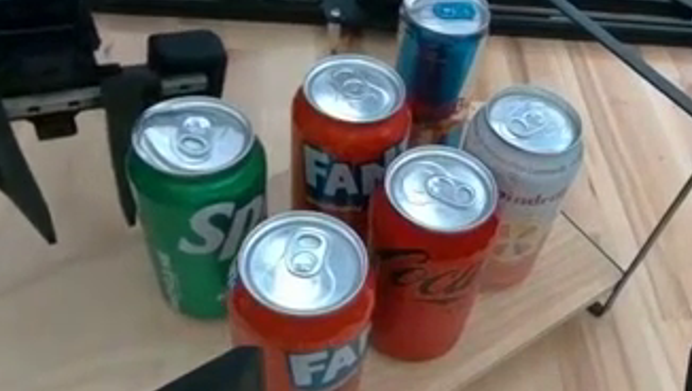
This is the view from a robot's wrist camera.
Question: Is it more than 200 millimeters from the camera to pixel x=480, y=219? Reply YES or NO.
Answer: YES

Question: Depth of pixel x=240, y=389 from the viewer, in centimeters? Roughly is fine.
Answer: 9 centimeters

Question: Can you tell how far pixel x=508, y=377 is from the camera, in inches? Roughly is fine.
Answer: 18 inches

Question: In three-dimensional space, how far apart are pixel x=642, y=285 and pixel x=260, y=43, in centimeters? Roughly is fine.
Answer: 41 centimeters

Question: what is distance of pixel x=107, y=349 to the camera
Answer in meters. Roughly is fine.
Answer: 0.40 meters

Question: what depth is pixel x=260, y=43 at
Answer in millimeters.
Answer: 669 millimeters

